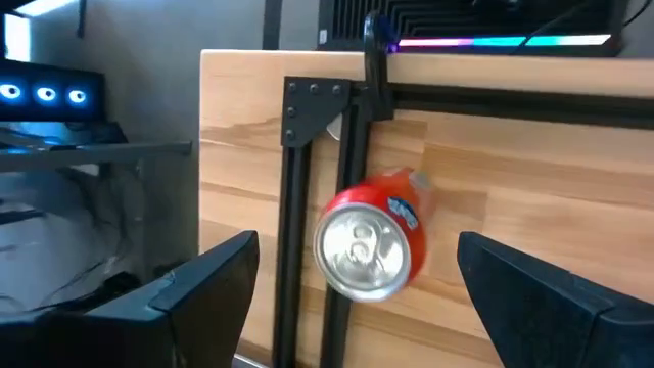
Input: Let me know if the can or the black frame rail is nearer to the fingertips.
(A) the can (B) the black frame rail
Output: A
